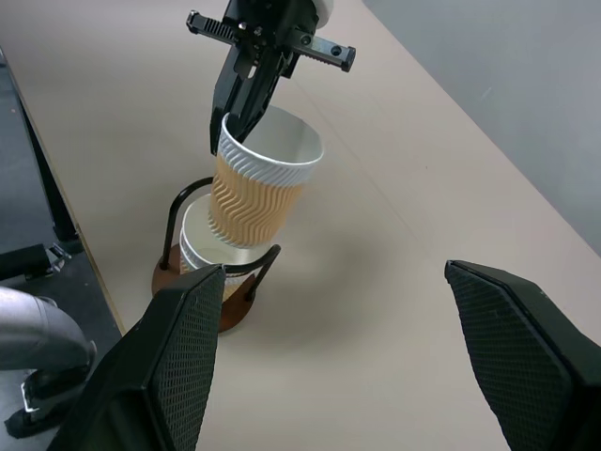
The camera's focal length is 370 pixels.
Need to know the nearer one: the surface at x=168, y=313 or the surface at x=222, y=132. the surface at x=168, y=313
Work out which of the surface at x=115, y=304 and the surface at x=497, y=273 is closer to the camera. the surface at x=497, y=273
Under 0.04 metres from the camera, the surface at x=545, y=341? no
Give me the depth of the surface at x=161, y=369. roughly 0.061 metres
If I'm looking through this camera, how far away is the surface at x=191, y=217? roughly 0.282 metres
